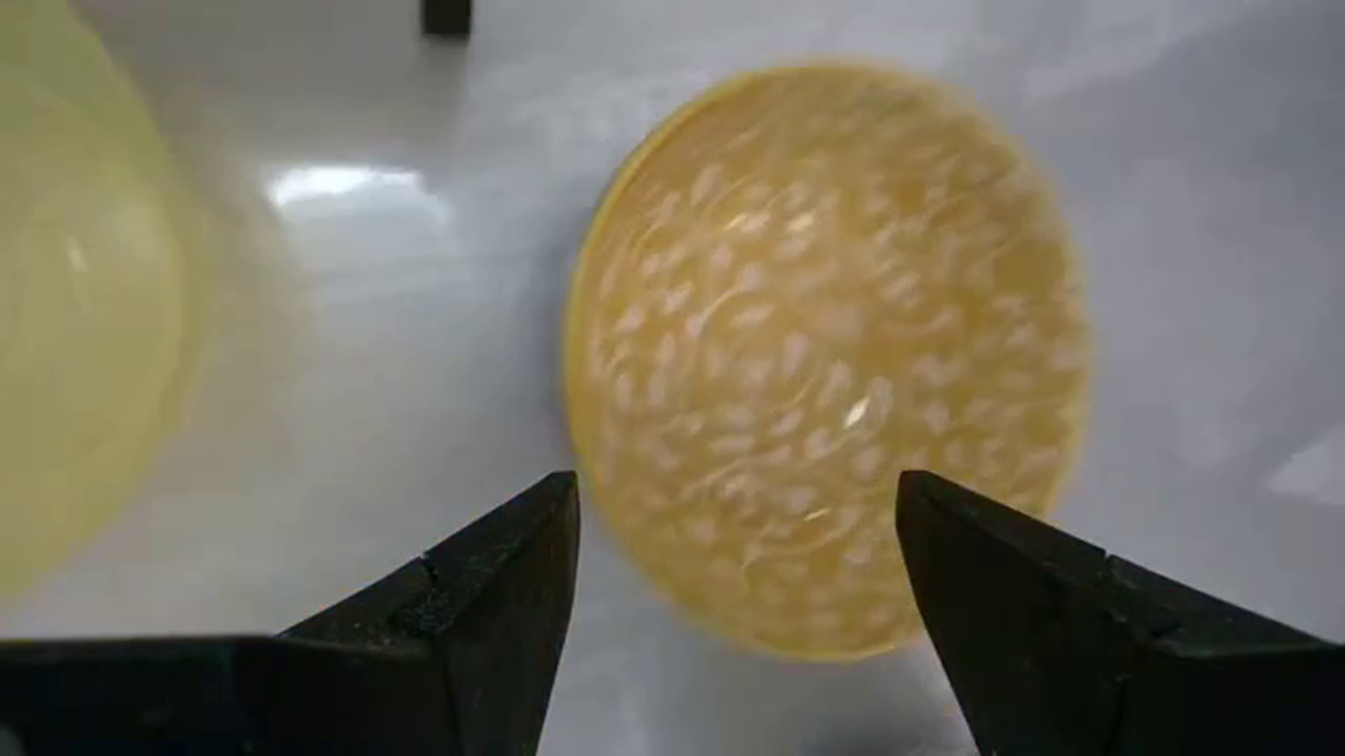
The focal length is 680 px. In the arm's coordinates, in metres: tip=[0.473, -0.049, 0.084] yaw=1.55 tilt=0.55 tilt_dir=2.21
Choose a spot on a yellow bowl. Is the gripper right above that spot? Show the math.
Yellow bowl: at (95, 318)
Going straight down, the gripper lands at: (554, 439)
Gap right in the image: about -0.115 m
Gap up in the image: about 0.035 m
Image right, in the arm's axes = (cos(yaw), sin(yaw)) = (cos(1.55), sin(1.55)) = (0.021, 1.000)
Image up, in the arm's axes = (-sin(yaw), cos(yaw)) = (-1.000, 0.021)
Move = gap right * image right + gap up * image up = -0.115 * (0.021, 1.000) + 0.035 * (-1.000, 0.021) = (-0.037, -0.114) m
Goal = tip + move = (0.473, -0.049) + (-0.037, -0.114) = (0.436, -0.163) m
Length of the move = sqrt((-0.037)^2 + (-0.114)^2) = 0.120 m
Lined up (within 0.02 m)? 0.120 >= 0.02, so no
